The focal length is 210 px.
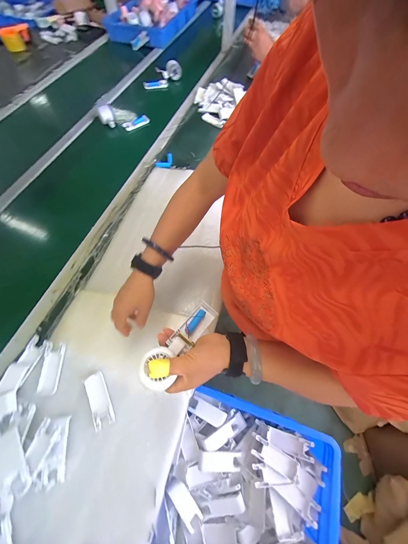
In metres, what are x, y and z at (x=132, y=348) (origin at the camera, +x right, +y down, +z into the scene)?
(-0.161, 0.172, 0.461)

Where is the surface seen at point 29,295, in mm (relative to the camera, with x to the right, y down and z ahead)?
(-660, 89, 776)

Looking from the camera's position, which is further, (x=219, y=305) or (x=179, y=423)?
(x=219, y=305)

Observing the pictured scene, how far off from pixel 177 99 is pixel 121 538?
5.207ft

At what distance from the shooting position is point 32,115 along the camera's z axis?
3.182 ft

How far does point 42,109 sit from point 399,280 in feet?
4.891

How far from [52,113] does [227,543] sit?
175.5 cm

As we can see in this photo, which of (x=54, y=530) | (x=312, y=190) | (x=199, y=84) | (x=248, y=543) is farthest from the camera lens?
(x=199, y=84)

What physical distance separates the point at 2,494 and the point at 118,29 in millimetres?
1899

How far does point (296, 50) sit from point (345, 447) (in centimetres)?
143.6

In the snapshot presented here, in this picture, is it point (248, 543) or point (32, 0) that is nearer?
point (248, 543)

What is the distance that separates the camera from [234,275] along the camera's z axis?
0.316 meters

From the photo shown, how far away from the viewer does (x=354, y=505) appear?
0.889m

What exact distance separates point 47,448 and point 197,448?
31.2 centimetres

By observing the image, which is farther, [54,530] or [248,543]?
[248,543]

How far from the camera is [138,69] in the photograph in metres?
1.046

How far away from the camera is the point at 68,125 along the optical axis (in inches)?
46.57

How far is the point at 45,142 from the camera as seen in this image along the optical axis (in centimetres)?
112.3

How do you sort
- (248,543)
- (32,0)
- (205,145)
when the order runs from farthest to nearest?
(32,0), (205,145), (248,543)

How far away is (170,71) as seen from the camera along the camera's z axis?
982mm

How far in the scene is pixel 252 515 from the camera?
0.465 meters

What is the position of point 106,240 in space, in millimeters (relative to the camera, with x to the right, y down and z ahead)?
(-291, -93, 611)

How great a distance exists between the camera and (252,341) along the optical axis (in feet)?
1.049
